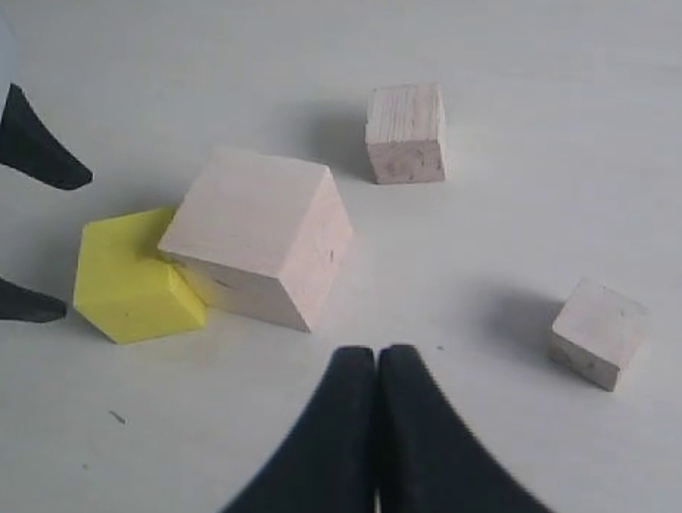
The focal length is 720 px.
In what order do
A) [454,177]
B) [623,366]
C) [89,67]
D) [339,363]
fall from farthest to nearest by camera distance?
[89,67], [454,177], [623,366], [339,363]

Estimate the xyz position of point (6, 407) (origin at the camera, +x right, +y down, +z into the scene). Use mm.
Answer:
(-216, 97, 493)

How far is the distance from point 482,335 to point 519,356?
25 millimetres

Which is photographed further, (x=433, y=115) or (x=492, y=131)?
(x=492, y=131)

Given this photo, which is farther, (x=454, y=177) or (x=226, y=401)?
(x=454, y=177)

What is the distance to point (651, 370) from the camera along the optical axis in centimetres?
41.1

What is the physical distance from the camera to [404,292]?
46.9 cm

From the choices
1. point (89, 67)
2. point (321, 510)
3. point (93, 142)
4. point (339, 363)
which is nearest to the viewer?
point (321, 510)

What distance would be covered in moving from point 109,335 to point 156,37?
29.8 centimetres

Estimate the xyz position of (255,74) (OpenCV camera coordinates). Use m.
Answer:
(-0.071, -0.152, 0.599)

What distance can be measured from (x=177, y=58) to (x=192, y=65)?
0.019 m

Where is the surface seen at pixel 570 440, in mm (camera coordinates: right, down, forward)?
(125, 99, 403)

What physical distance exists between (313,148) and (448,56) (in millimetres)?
132

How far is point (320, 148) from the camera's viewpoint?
1.788 feet

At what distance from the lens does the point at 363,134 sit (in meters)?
0.542

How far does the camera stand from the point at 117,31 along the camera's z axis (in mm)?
664

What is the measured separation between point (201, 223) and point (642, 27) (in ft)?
1.190

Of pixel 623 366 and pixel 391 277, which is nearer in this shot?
pixel 623 366

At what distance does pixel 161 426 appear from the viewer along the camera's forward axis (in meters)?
0.463

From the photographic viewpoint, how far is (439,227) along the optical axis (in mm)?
487

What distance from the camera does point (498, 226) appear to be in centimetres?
47.8

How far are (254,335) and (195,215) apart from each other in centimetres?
9.2

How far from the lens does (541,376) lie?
0.423 m
